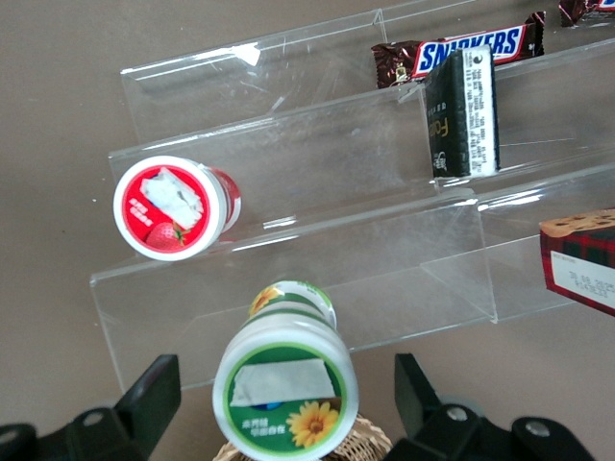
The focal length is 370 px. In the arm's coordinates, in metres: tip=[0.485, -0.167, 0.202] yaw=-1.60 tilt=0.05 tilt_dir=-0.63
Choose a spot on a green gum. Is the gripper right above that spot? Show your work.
Green gum: at (285, 388)
Spot straight below the gripper: (288, 358)
Offset right in the picture ~ 0.000 m
Offset up in the picture ~ -0.001 m
Picture right, in the arm's axes = (cos(yaw), sin(yaw)) = (cos(-1.60), sin(-1.60)) = (-0.029, -1.000)
Picture up, in the arm's axes = (-sin(yaw), cos(yaw)) = (1.000, -0.029)
Move = offset right * picture right + offset up * picture up = 0.000 * (-0.029, -1.000) + (-0.001) * (1.000, -0.029) = (-0.001, 0.000) m
Goal = tip + move = (0.485, -0.167) + (-0.001, 0.000) = (0.484, -0.167) m
Distance to move = sqrt((-0.001)**2 + 0.000**2) = 0.001 m
Lined up (within 0.02 m)? 0.001 < 0.02, so yes
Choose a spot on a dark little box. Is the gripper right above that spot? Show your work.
Dark little box: at (462, 112)
Spot straight below the gripper: (288, 358)
Offset right in the picture ~ 0.102 m
Offset up in the picture ~ 0.114 m
Picture right, in the arm's axes = (cos(yaw), sin(yaw)) = (cos(-1.60), sin(-1.60)) = (-0.029, -1.000)
Picture up, in the arm's axes = (-sin(yaw), cos(yaw)) = (1.000, -0.029)
Move = offset right * picture right + offset up * picture up = 0.102 * (-0.029, -1.000) + 0.114 * (1.000, -0.029) = (0.111, -0.105) m
Goal = tip + move = (0.485, -0.167) + (0.111, -0.105) = (0.596, -0.272) m
Distance to move = sqrt(0.111**2 + (-0.105)**2) = 0.153 m
Lined up (within 0.02 m)? 0.153 >= 0.02, so no
